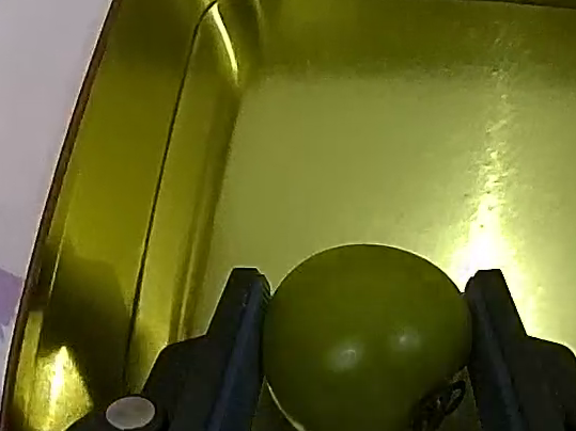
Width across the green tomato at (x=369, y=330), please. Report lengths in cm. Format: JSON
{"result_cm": 3.2}
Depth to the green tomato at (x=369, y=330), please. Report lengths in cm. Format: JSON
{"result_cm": 10.4}
